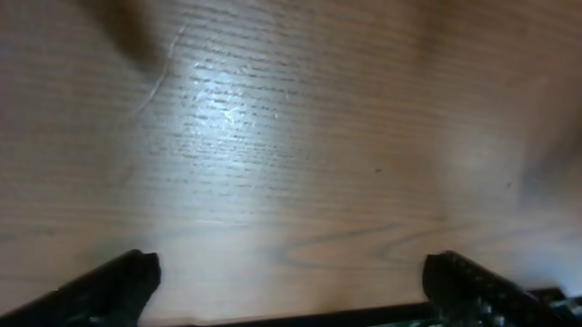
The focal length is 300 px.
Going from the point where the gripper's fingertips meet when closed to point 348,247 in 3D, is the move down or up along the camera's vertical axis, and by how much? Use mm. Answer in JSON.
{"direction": "down", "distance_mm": 34}

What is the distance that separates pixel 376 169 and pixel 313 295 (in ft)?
0.641

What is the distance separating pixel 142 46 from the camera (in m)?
0.100

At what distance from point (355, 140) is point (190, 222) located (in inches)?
4.23

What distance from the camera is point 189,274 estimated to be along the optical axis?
0.226m

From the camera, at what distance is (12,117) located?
0.109 m

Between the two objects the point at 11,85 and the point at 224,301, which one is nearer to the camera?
the point at 11,85

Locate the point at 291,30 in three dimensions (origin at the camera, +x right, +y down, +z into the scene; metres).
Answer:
(-0.001, -0.048, 0.105)

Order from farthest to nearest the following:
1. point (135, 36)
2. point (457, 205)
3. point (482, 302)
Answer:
point (457, 205) > point (135, 36) > point (482, 302)

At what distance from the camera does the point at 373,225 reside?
0.725 feet

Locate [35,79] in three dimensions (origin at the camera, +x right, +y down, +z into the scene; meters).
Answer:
(-0.089, -0.029, 0.101)

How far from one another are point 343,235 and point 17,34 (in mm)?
205

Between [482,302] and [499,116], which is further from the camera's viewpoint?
[499,116]

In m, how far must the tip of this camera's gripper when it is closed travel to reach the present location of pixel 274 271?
0.163

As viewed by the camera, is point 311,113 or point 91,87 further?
point 311,113

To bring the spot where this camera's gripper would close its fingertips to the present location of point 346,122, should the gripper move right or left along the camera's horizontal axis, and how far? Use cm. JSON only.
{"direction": "right", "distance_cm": 2.6}

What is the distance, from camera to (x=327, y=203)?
7.43 inches

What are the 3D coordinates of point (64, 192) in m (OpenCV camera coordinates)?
(-0.110, 0.014, 0.141)

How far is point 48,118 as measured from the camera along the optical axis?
11.2 centimetres

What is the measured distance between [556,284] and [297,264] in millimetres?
501

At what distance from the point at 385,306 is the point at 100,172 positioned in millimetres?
381

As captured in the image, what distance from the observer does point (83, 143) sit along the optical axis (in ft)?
0.403

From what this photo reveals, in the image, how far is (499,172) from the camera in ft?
0.652

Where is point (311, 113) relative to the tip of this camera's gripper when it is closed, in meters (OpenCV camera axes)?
(0.009, -0.056, 0.039)

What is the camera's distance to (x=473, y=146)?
0.173m

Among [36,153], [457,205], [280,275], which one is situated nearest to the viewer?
[36,153]
